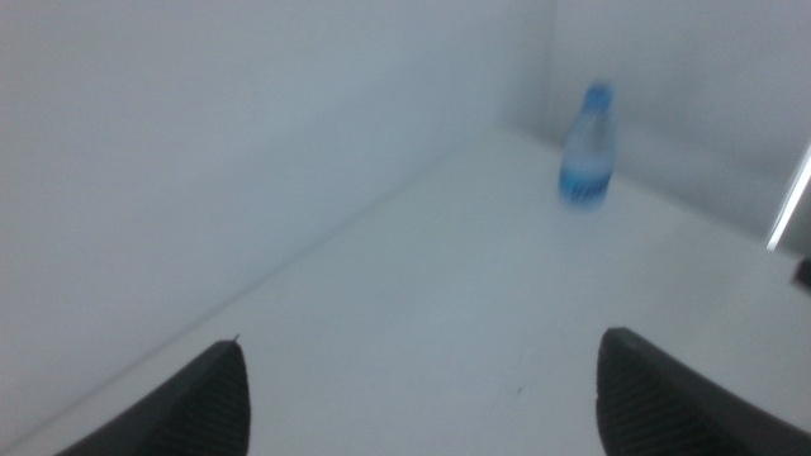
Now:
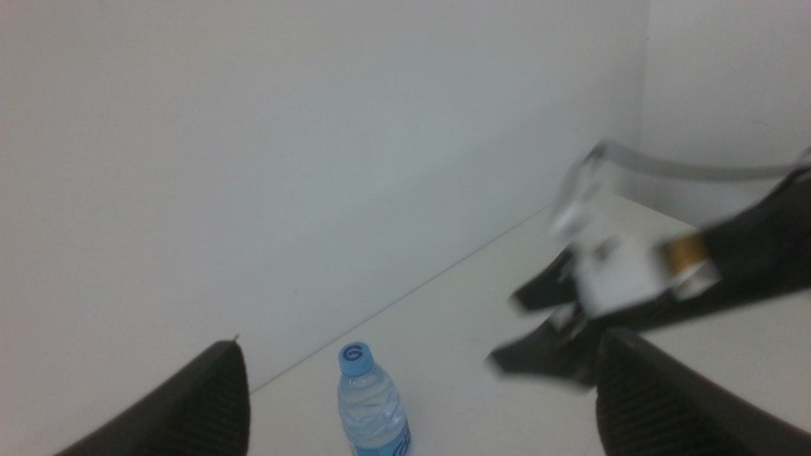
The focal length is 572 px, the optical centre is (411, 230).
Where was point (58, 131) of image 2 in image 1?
out of view
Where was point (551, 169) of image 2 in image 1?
[460, 113]
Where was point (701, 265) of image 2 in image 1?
moved
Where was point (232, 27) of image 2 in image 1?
out of view
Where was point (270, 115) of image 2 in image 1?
[130, 44]
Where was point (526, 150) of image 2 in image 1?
[434, 92]
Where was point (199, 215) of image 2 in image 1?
[46, 165]
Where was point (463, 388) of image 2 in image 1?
[368, 347]
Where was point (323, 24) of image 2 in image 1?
out of view
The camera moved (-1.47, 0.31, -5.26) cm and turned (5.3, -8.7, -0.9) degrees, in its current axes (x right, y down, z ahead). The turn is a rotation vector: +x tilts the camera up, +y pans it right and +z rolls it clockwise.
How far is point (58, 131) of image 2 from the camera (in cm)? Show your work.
Same point in image 1: out of view, so can't triangulate
Depth ≈ 46.6 cm
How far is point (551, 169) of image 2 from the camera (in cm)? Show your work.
Same point in image 1: (460, 113)
Lens distortion: small
With the camera's turn undone = (460, 113) rotated by (-5.3, 8.7, 0.9) degrees = (549, 167)
Disparity in x = 549 − 551 = -2 px, too small to triangulate
Depth ≈ 88.8 cm
